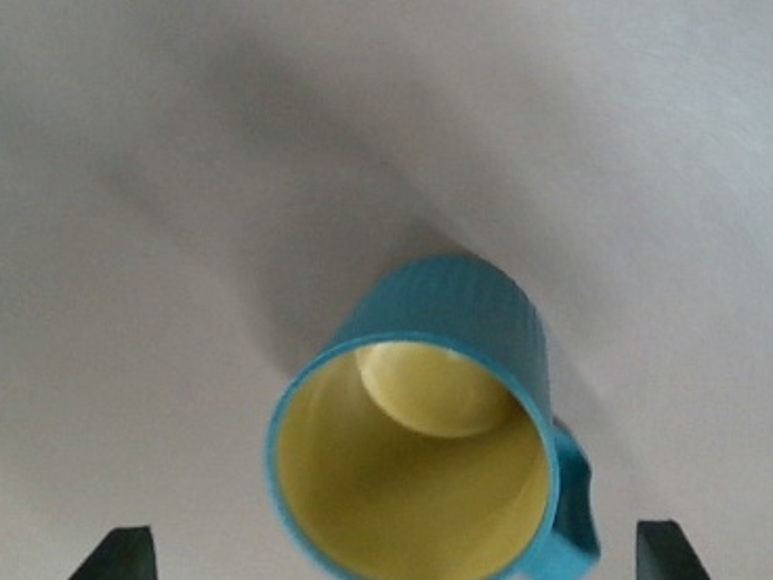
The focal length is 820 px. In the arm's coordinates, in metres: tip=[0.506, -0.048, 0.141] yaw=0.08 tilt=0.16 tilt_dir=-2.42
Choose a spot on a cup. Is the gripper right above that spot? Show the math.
Cup: at (414, 438)
Going straight down, the gripper lands at: (468, 320)
Gap right in the image ~ -0.018 m
Gap up in the image ~ -0.041 m
Image right, in the arm's axes = (cos(yaw), sin(yaw)) = (cos(0.08), sin(0.08)) = (0.997, 0.080)
Image up, in the arm's axes = (-sin(yaw), cos(yaw)) = (-0.080, 0.997)
Move = gap right * image right + gap up * image up = -0.018 * (0.997, 0.080) + (-0.041) * (-0.080, 0.997) = (-0.015, -0.042) m
Target = tip + move = (0.506, -0.048) + (-0.015, -0.042) = (0.491, -0.090) m
Length of the move = sqrt((-0.015)**2 + (-0.042)**2) = 0.045 m
Lined up (within 0.02 m)? 0.045 >= 0.02, so no
